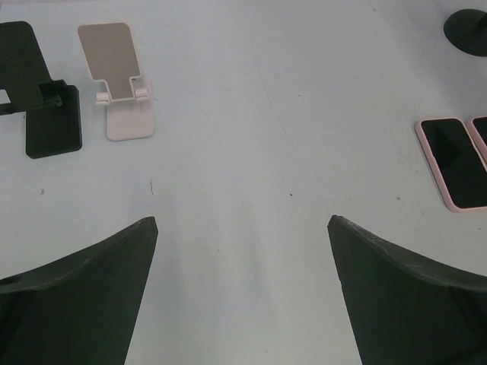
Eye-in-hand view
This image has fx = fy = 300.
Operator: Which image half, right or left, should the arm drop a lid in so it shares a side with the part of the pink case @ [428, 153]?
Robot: right
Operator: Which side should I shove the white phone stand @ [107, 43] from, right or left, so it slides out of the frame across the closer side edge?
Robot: right
